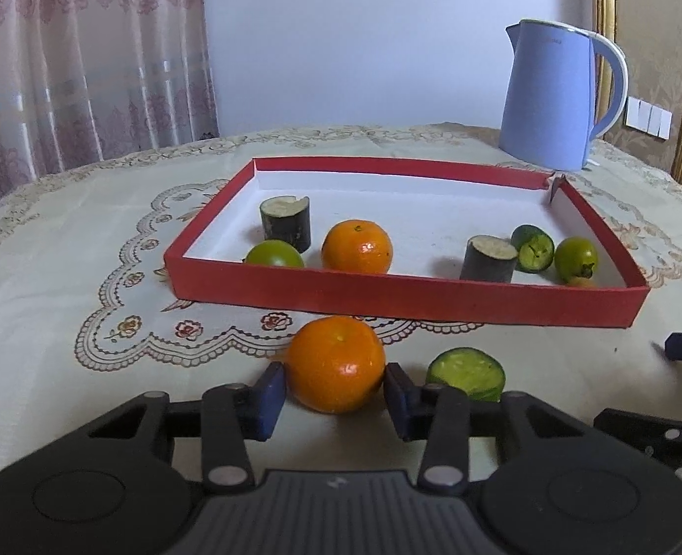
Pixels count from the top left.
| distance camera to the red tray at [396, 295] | 19.7 centimeters |
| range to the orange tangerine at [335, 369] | 13.8 centimeters |
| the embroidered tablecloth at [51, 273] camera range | 25.2 centimeters |
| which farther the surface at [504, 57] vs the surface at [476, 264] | the surface at [504, 57] |
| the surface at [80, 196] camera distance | 39.4 centimeters |
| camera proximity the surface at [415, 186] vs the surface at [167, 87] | the surface at [415, 186] |
